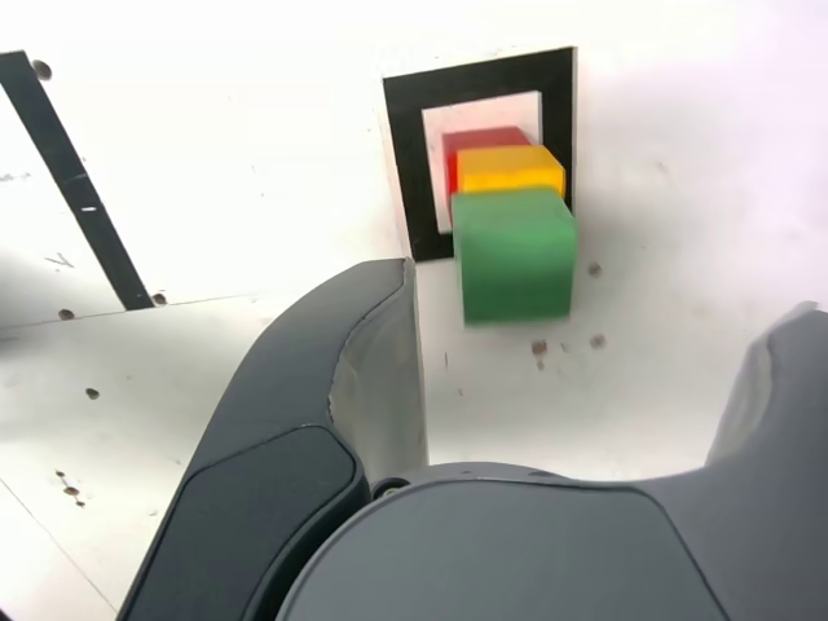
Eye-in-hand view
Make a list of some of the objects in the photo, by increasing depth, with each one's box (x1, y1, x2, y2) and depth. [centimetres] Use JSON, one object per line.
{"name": "yellow cube", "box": [457, 145, 565, 197], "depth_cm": 21.0}
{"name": "red cube", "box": [442, 127, 530, 225], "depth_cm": 25.8}

